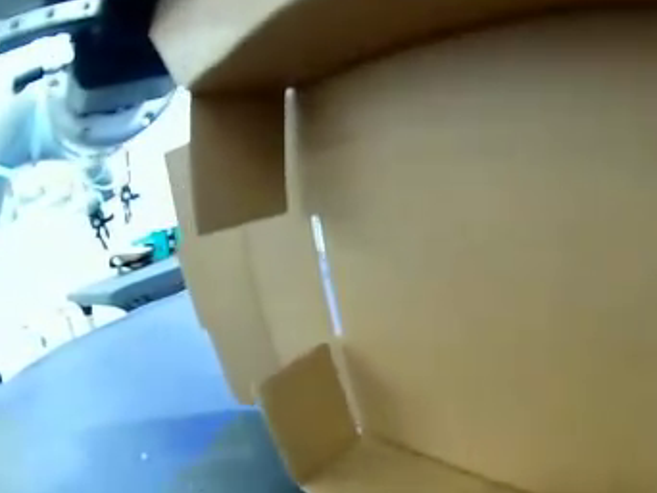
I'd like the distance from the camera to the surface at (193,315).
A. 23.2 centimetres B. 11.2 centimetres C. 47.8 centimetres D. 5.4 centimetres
C. 47.8 centimetres
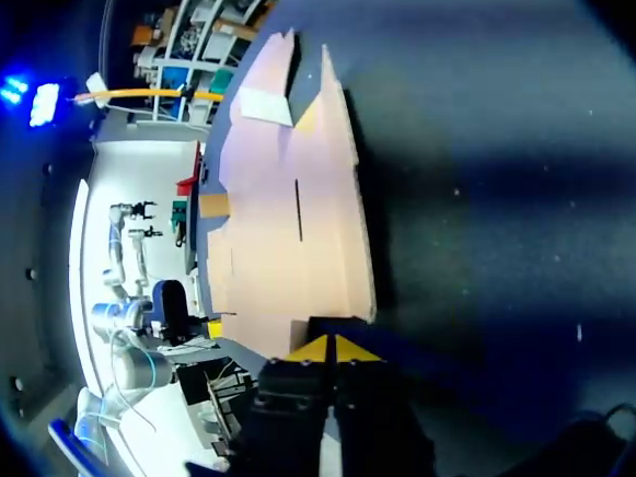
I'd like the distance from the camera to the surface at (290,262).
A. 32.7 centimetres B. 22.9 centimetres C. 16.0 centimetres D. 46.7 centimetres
C. 16.0 centimetres
